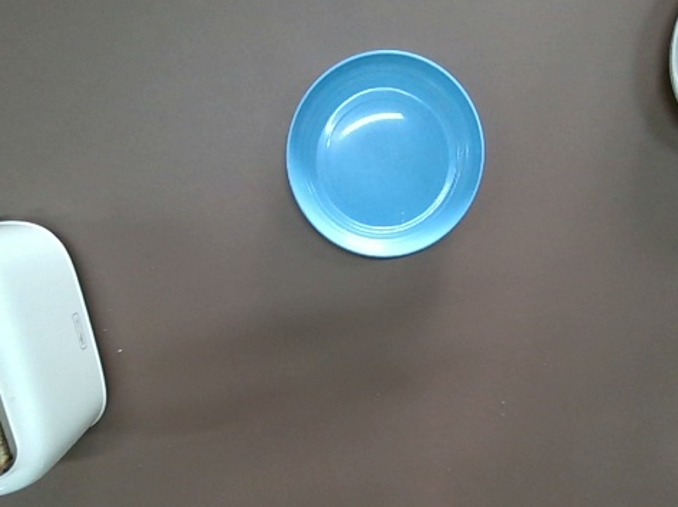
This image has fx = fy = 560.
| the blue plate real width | 0.196 m |
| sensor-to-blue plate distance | 0.570 m |
